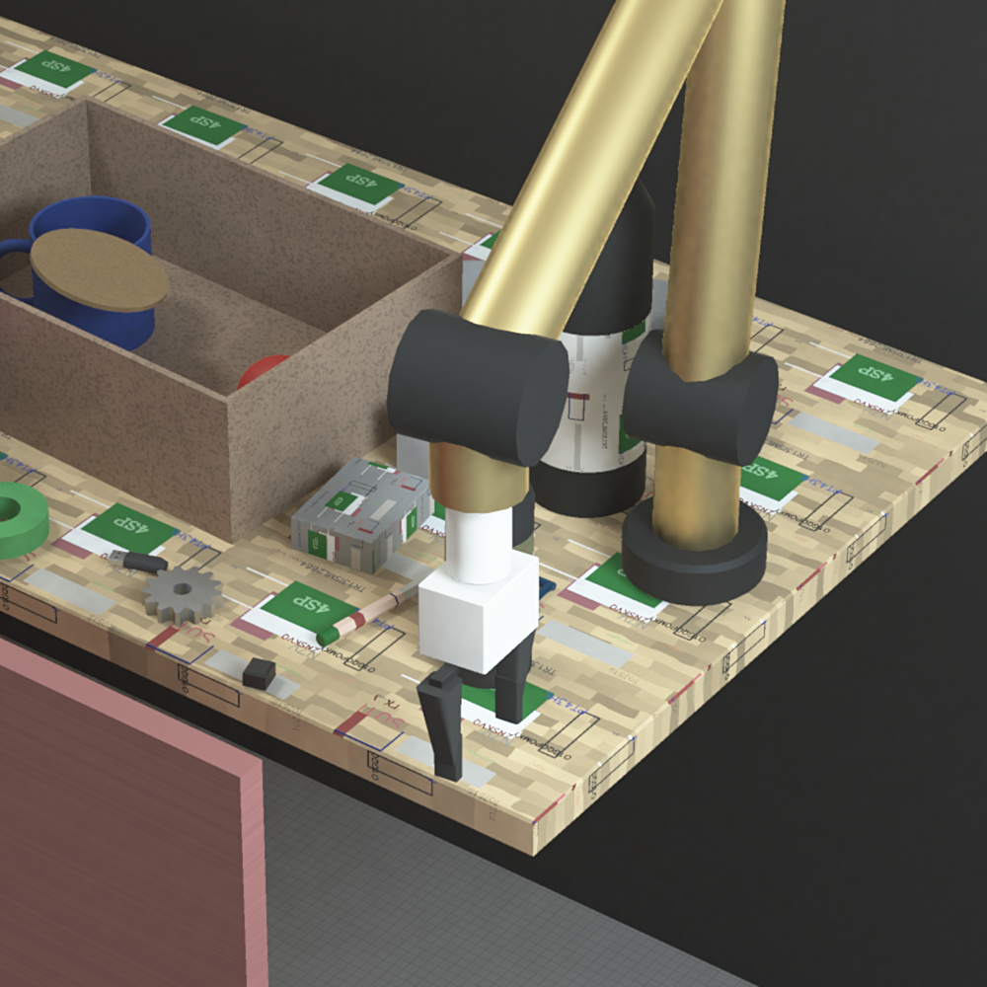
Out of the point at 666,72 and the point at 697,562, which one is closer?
the point at 666,72

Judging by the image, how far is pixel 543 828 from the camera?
271.3cm

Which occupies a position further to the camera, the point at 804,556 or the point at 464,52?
the point at 464,52

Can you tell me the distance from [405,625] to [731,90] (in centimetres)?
44.6

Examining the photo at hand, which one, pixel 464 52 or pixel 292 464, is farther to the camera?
pixel 464 52

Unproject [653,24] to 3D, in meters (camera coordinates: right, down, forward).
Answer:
(0.099, -0.290, 2.563)

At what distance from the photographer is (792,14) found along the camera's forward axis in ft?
10.53

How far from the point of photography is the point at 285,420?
2.95m

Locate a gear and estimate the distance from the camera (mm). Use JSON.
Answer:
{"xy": [182, 595], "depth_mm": 2883}

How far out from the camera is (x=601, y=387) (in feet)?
9.59

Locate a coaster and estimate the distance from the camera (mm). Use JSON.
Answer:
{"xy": [99, 270], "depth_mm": 3062}

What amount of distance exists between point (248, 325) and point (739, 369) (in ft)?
1.70

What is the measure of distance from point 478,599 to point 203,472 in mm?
470

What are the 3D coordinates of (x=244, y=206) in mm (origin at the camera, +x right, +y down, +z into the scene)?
(-191, -220, 3178)

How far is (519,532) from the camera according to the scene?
2753 millimetres

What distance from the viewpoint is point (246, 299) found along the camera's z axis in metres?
3.22

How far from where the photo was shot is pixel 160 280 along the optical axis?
3.08 metres

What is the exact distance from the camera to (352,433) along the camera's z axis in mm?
3026

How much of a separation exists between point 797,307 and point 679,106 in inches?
7.42
